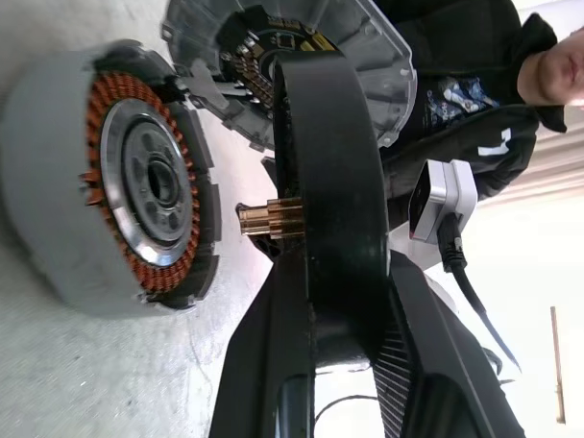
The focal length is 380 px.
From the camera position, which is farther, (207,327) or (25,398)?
(207,327)

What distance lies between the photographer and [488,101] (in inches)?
35.70

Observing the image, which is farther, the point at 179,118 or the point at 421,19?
the point at 421,19

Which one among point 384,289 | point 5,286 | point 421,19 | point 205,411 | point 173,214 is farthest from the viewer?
point 421,19

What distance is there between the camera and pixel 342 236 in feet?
0.225

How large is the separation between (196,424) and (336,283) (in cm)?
20.6

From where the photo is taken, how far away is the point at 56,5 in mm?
160

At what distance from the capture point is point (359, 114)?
0.238ft

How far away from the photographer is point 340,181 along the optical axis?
69mm

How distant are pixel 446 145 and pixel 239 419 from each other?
3.089ft

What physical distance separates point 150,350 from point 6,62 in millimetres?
142

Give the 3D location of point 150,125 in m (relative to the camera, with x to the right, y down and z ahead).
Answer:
(-0.063, -0.042, 0.166)

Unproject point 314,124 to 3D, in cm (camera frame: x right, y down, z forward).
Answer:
(0.4, -1.8, 7.1)

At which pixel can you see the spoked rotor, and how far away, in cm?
(332, 182), 6.8 cm

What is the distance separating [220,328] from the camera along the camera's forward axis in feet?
0.942

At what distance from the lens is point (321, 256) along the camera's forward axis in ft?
0.224

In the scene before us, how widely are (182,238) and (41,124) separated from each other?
0.279 ft

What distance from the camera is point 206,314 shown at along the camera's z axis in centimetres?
26.9
